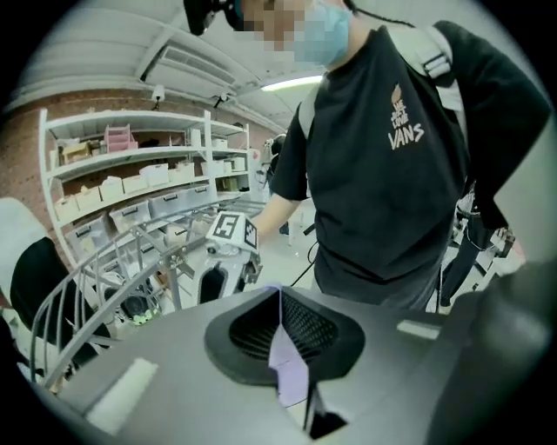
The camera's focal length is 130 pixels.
> What's the camera depth reading for the surface at (182, 168)?
A: 1.54 m B: 2.26 m
A
> the depth at the surface at (173, 262)?
A: 0.16 m B: 0.29 m C: 0.54 m
B
> Where along the depth axis is the surface at (224, 149), counting from the camera?
A: 3.02 m B: 1.91 m
B
> Quick one: depth of the surface at (168, 227)?
A: 0.78 m B: 1.37 m
B
> Estimate the true distance between the surface at (259, 101) and the surface at (173, 262).
A: 5.74 m B: 4.00 m
B
> Who's closer to the camera, the surface at (259, 101) or the surface at (192, 210)?
A: the surface at (259, 101) B: the surface at (192, 210)
B
